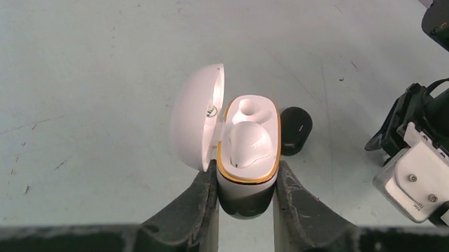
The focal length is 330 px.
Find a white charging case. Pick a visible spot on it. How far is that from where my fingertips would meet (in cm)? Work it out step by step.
Where the fingertips would meet: pixel (250, 167), depth ≈ 14.9 cm
White charging case: pixel (241, 132), depth ≈ 11.1 cm
Ahead = object depth − fingertip depth = 11.1 − 14.9 = -3.8 cm
Right of the fingertips ≈ -0.3 cm
Down from the fingertips ≈ -1.7 cm
Distance = √(ahead² + right² + down²) = √((-3.8)² + (-0.3)² + (-1.7)²) = 4.2 cm
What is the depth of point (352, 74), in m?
0.480
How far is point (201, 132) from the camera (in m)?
0.101
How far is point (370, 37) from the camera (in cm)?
55.2
